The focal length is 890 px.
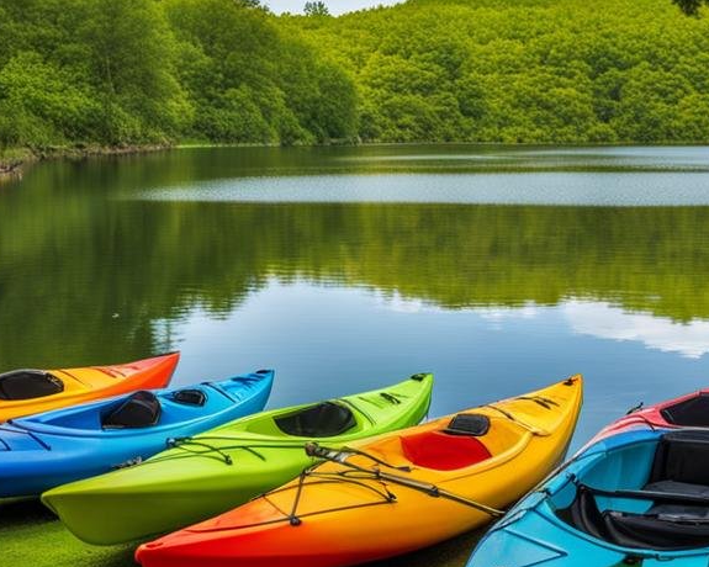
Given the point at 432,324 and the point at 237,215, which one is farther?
the point at 237,215

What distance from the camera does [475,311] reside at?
1260 centimetres

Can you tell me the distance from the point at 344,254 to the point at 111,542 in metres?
13.3

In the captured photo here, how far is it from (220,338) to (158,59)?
53.3m

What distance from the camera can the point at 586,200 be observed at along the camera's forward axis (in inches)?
1108

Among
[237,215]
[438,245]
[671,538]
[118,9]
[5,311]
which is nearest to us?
[671,538]

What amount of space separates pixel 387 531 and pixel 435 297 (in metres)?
9.18

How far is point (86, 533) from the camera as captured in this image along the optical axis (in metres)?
4.73

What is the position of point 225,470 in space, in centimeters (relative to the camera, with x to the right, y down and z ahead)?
(-73, 106, 517)

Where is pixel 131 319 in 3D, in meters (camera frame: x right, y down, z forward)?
(-2.97, 0.47, 12.08)

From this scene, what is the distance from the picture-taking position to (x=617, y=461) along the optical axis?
5.20 metres

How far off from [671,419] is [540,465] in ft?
2.93

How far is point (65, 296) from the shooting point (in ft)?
44.3

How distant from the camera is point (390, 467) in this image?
16.4ft

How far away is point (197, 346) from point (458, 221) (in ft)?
42.4

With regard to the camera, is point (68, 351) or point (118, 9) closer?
point (68, 351)

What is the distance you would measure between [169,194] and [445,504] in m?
26.4

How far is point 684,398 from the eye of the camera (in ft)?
19.3

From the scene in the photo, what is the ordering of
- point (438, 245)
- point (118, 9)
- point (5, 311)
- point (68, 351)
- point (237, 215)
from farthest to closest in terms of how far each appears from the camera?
point (118, 9) > point (237, 215) > point (438, 245) > point (5, 311) > point (68, 351)

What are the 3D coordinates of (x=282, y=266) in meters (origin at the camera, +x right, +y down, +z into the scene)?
(-1.32, -0.32, 16.61)

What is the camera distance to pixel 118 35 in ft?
193

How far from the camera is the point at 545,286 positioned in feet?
46.8

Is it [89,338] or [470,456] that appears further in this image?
[89,338]
